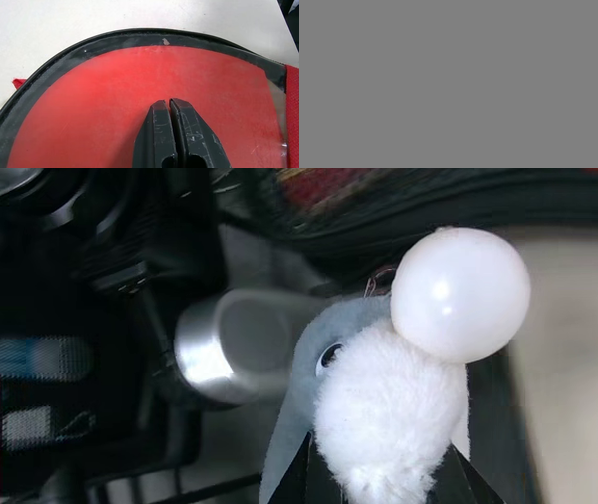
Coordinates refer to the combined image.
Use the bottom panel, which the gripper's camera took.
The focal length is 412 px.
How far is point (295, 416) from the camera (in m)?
0.094
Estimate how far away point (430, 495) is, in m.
0.067
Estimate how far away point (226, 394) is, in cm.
29.6
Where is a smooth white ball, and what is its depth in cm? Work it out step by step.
Position in the image: (461, 294)
Edges: (396, 271), (524, 317)
Span in the image = √((524 - 396)² + (317 - 271)²) = 136 px
True span ≈ 2.2 cm
Depth = focal length · true span / span in the image = 412 · 2.2 / 136 = 6.7 cm
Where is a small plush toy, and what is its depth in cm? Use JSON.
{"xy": [383, 421], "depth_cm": 6.7}
